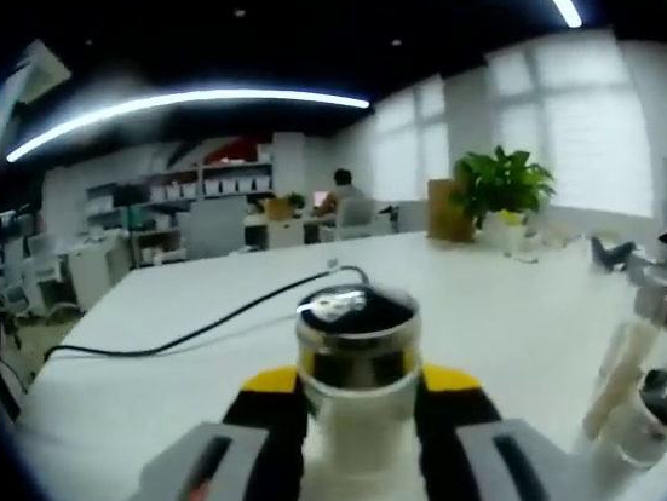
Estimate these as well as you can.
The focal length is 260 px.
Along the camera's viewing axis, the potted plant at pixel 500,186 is 0.696 meters out.
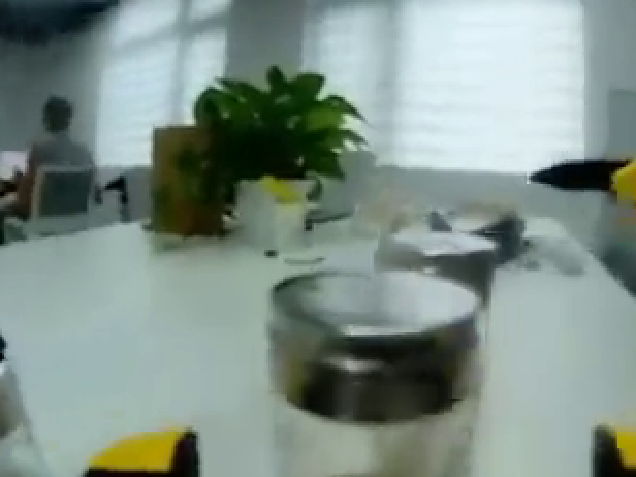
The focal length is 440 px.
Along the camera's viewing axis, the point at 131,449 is 0.094 meters out.
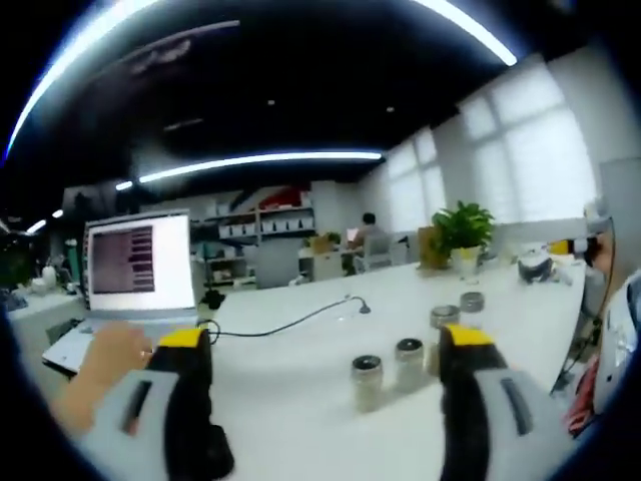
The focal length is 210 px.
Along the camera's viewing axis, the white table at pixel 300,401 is 0.271 meters out.
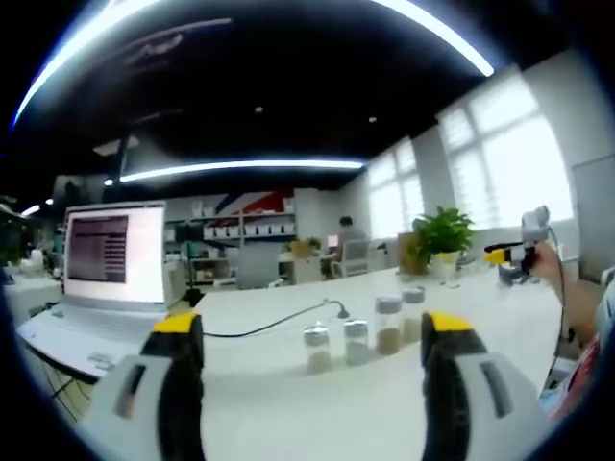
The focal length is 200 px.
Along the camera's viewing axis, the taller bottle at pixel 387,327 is 0.348 meters out.
